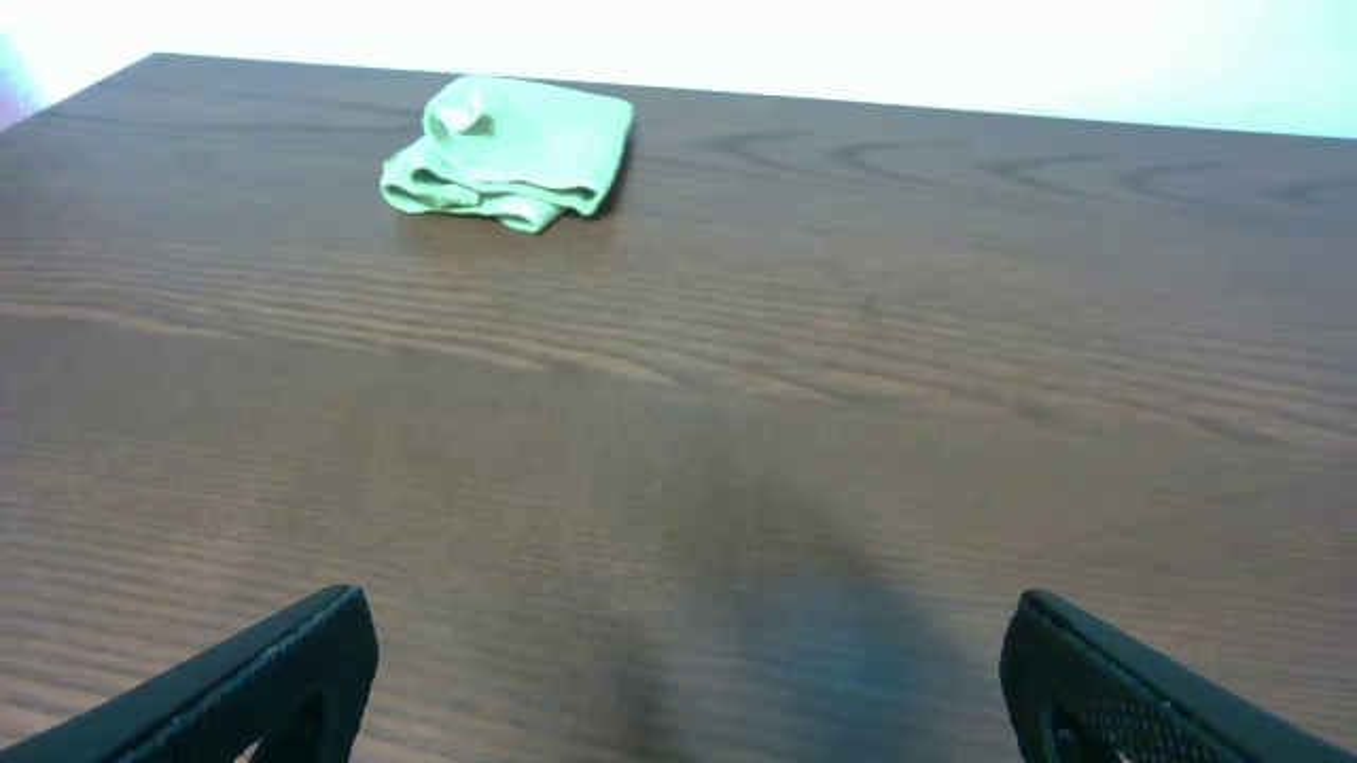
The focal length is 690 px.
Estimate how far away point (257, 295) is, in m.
0.36
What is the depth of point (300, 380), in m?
0.32
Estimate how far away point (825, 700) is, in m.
0.22
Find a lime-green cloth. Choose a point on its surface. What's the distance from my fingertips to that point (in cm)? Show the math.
Where the fingertips would meet: pixel (676, 626), depth: about 9.5 cm
Lime-green cloth: pixel (516, 155), depth: about 42.4 cm
Forward = object depth - fingertip depth = 42.4 - 9.5 = 32.9 cm
Right of the fingertips: about -10.2 cm
Down from the fingertips: about -17.4 cm
Straight-line distance = sqrt(forward^2 + right^2 + down^2) = sqrt(32.9^2 + (-10.2)^2 + (-17.4)^2) = 38.6 cm
